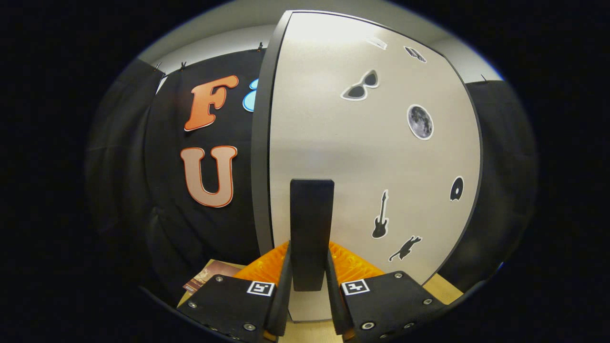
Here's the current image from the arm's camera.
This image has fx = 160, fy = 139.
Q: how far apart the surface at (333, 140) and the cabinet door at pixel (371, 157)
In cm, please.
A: 4.0 cm
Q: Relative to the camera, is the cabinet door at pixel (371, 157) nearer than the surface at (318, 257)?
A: no
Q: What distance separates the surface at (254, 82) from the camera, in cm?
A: 57.1 cm
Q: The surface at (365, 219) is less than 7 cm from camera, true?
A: no
